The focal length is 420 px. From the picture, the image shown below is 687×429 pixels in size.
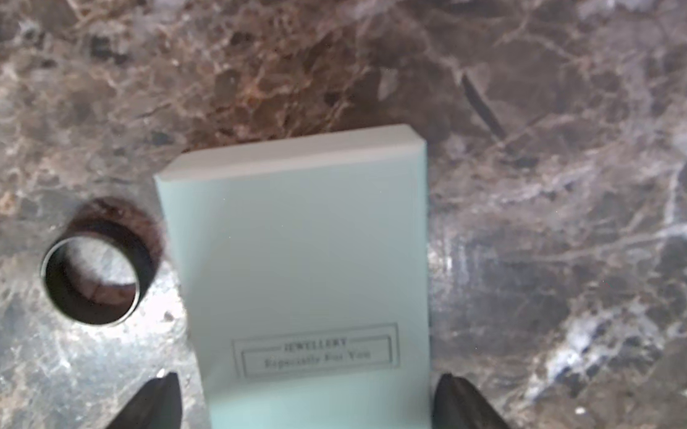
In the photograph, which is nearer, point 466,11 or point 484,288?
point 466,11

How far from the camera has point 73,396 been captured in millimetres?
111

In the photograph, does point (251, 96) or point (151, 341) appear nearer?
point (251, 96)

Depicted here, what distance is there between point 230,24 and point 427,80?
1.71 inches

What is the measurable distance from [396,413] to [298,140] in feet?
0.193

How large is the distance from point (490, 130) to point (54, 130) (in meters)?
0.097

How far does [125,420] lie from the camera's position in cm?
8.1

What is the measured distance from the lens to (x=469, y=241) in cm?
10.5

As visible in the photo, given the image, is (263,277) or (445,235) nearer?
(263,277)

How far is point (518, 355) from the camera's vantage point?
11.8 centimetres

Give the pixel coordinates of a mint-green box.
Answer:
(307, 272)

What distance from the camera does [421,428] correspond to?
0.323 feet

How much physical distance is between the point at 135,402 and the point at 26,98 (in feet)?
0.213

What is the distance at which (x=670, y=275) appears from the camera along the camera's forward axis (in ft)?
0.370

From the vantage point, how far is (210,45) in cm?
8.2

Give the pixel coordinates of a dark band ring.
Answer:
(94, 275)

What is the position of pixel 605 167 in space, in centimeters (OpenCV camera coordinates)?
(5.9, -1.1, 10.1)

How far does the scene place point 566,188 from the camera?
102mm

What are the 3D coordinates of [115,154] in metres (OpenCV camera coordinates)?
(-0.052, -0.013, 0.088)
